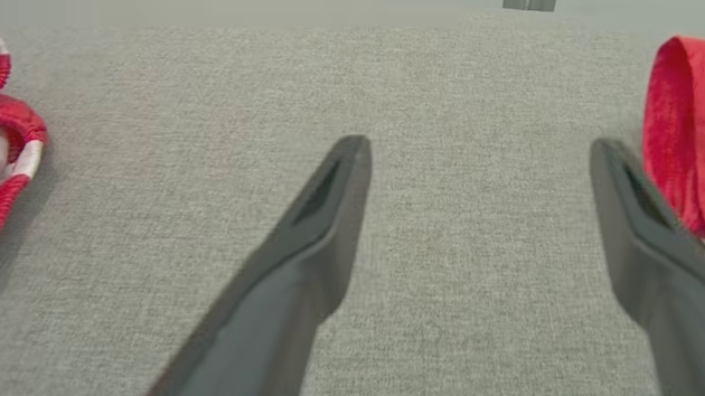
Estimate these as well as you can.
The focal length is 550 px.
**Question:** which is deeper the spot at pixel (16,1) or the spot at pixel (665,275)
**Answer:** The spot at pixel (16,1).

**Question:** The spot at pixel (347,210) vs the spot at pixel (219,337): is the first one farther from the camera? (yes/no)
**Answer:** Yes.

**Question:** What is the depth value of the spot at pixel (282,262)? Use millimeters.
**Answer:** 81 mm.

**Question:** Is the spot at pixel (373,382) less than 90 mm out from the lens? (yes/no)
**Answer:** No.

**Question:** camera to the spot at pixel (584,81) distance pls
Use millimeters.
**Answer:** 336 mm.

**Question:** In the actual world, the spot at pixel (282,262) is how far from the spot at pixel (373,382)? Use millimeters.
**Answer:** 140 mm.

